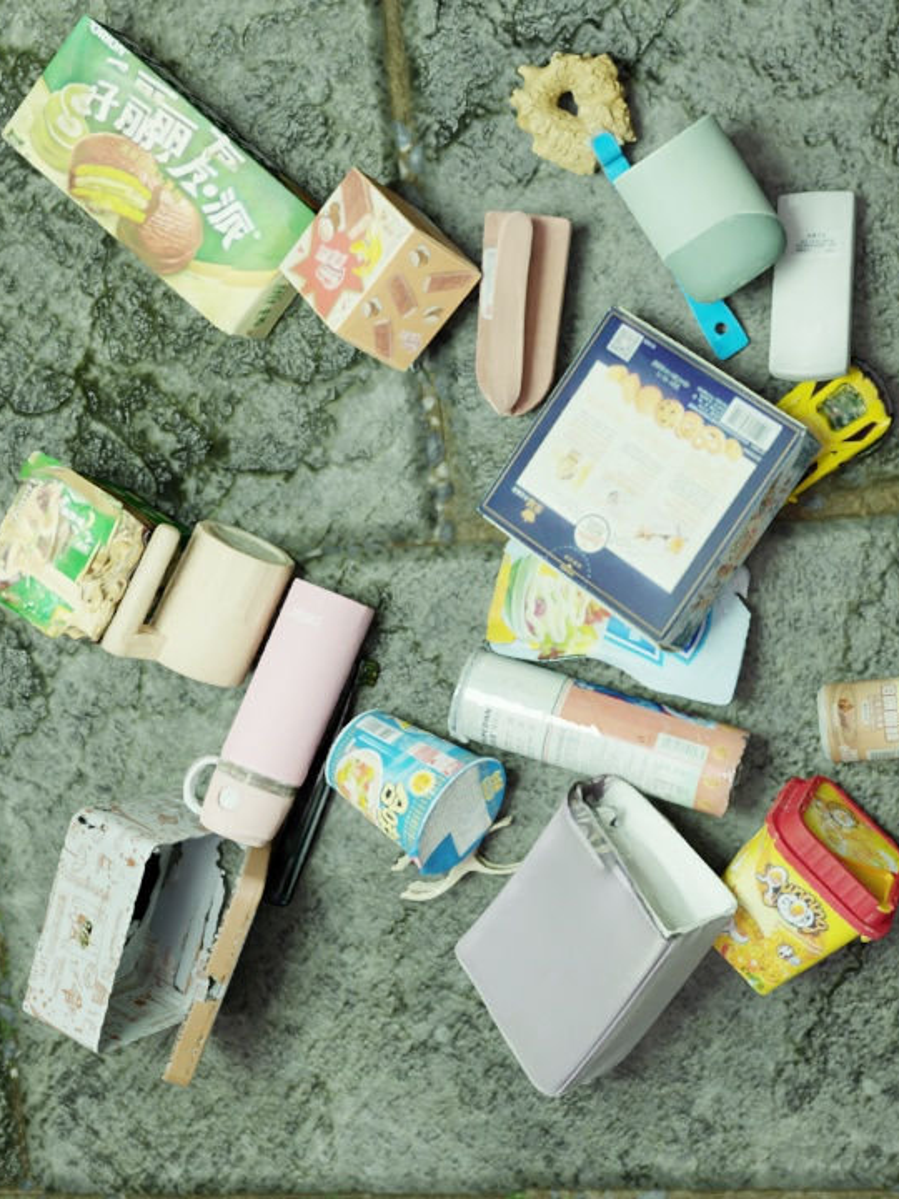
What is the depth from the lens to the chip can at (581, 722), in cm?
113.1
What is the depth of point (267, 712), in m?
1.124
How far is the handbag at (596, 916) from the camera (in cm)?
110.7
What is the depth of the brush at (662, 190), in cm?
109.8
